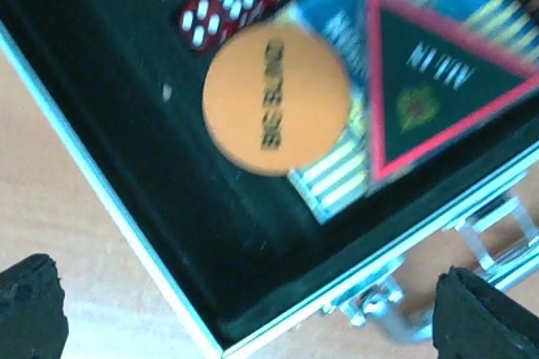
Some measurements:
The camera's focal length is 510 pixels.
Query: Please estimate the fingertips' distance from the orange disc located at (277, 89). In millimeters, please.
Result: approximately 82 millimeters
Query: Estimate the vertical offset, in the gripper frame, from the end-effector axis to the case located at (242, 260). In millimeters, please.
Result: down 63 millimeters
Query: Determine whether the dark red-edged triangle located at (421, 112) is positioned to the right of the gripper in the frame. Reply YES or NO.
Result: YES
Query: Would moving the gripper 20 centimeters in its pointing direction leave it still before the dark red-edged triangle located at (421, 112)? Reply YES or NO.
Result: NO
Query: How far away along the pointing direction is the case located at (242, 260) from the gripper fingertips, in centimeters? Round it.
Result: approximately 7 centimeters
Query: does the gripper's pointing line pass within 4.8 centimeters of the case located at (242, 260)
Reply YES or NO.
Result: NO
